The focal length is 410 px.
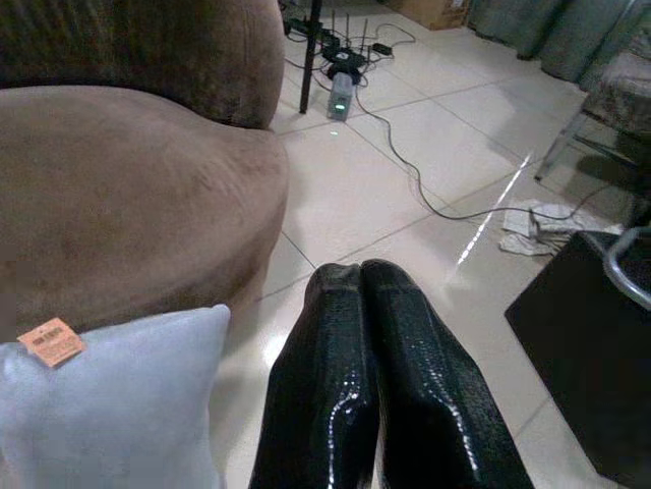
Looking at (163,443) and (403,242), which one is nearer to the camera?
(163,443)

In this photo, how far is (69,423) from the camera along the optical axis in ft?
1.398

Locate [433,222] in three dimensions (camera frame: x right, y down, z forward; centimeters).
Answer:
(33.4, -5.5, 126.3)

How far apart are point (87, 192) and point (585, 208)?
4.983 ft

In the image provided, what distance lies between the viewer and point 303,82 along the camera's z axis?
58.29 inches

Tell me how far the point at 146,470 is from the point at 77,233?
30.1cm

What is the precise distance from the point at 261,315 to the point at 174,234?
423 millimetres

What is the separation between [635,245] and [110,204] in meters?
0.928

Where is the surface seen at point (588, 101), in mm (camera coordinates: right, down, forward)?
(838, -441, 1307)

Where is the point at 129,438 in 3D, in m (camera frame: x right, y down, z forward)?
(-0.219, 0.222, 0.465)

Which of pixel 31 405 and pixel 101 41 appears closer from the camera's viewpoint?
pixel 31 405

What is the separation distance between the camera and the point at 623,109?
49.14 inches

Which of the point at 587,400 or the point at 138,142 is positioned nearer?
the point at 138,142

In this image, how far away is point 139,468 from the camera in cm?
49.1

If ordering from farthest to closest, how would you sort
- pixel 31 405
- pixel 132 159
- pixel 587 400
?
pixel 587 400, pixel 132 159, pixel 31 405

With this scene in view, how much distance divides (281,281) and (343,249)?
0.205 metres

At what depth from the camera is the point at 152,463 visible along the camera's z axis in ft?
1.639

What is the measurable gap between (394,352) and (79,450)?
1.658 ft

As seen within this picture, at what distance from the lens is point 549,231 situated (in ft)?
3.958

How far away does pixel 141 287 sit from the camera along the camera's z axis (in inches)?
20.76

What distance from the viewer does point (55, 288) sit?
1.577 ft

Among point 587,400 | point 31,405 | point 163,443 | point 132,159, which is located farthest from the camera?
point 587,400

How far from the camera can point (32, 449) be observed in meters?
0.423
